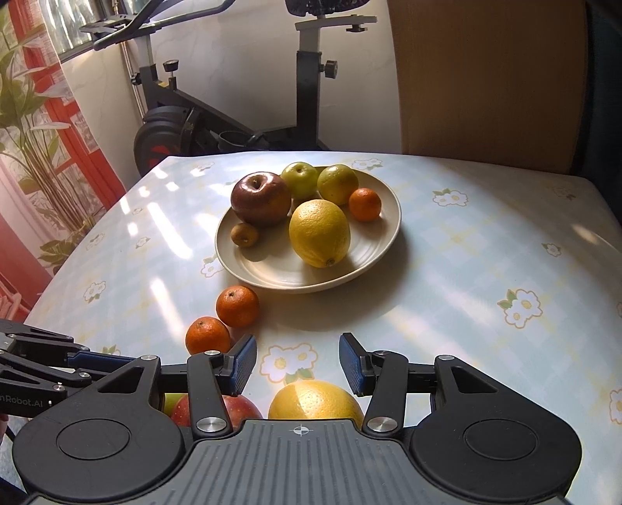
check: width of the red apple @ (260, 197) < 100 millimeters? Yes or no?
yes
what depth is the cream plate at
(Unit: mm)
It's about 296 millimeters away.
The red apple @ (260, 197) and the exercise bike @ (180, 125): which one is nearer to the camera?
The red apple.
